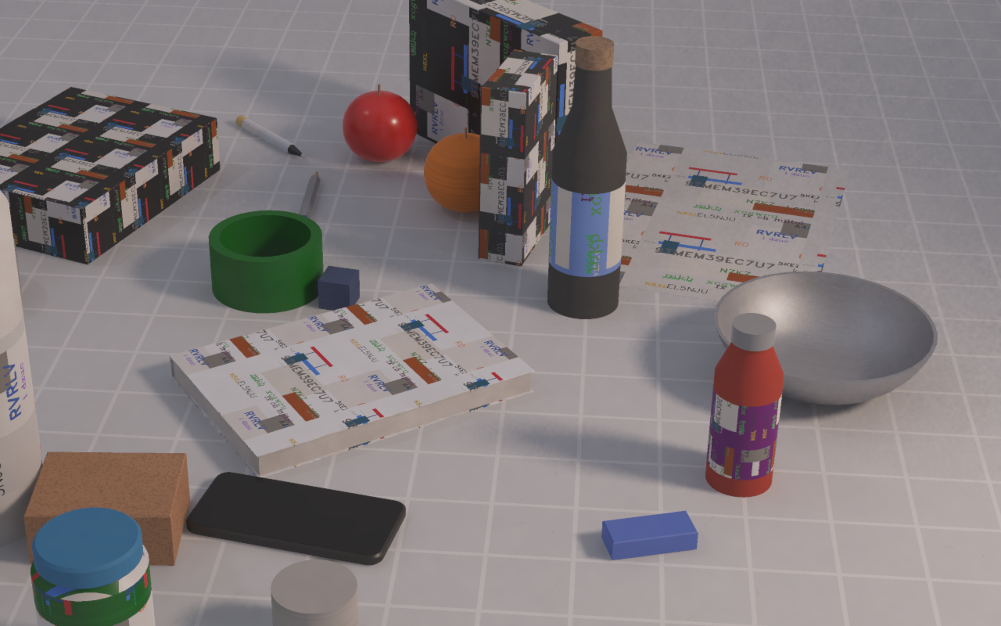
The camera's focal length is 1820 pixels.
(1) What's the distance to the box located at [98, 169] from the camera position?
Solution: 5.3 ft
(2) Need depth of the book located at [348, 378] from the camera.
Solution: 4.5 ft
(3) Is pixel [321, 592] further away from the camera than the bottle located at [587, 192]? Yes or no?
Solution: no
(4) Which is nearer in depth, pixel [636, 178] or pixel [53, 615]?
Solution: pixel [53, 615]
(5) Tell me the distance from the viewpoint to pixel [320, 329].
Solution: 4.7 ft
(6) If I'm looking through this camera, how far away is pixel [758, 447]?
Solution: 4.2 ft
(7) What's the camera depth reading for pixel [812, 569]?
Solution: 4.0 ft
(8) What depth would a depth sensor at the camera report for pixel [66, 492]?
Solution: 4.0 ft
